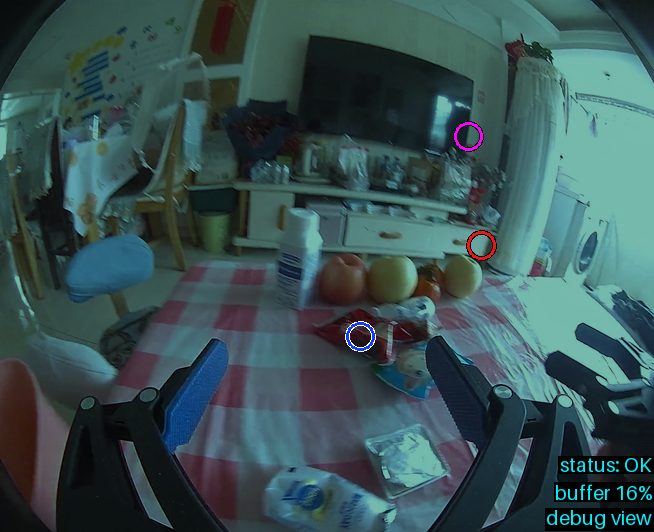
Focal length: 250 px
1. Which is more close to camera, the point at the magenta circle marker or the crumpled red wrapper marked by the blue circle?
the crumpled red wrapper marked by the blue circle
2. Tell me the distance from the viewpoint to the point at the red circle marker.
5.3 ft
